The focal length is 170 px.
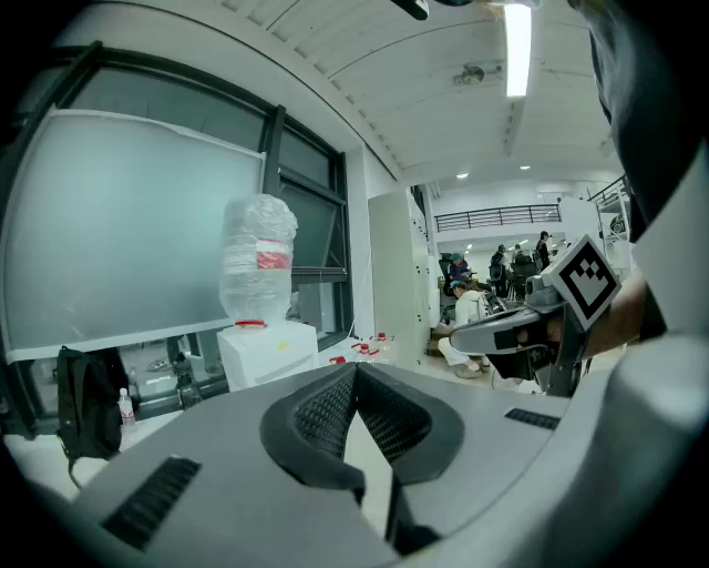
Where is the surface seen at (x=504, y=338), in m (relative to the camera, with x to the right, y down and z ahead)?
(0.149, 0.057, 0.130)

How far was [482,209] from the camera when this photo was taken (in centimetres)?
581.7

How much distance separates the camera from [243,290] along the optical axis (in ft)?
1.577

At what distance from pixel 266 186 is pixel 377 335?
1660 mm

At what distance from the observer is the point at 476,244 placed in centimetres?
622.7

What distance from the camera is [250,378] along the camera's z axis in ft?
1.362

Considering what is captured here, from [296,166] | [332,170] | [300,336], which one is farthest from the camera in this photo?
[332,170]

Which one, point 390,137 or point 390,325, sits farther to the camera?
point 390,137

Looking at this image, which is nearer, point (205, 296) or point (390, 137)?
point (205, 296)

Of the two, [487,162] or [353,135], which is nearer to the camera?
[353,135]

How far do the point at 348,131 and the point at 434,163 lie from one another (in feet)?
6.035

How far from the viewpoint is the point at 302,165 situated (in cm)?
153.2

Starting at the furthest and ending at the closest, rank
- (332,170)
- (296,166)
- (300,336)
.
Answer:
1. (332,170)
2. (296,166)
3. (300,336)

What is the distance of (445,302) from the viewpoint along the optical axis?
3.257 meters

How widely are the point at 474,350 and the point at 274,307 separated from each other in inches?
22.37

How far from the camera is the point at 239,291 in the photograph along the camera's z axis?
1.572 ft

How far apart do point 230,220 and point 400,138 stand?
2.645m

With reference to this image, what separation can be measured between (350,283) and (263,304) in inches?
53.24

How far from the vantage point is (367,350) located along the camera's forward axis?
125.9 cm

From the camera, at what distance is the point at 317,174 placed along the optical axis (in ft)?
5.649

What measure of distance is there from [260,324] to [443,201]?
8387mm

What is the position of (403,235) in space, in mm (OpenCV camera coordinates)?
(458, -446, 1525)

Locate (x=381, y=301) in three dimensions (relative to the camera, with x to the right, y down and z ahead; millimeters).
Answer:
(262, 190, 1668)
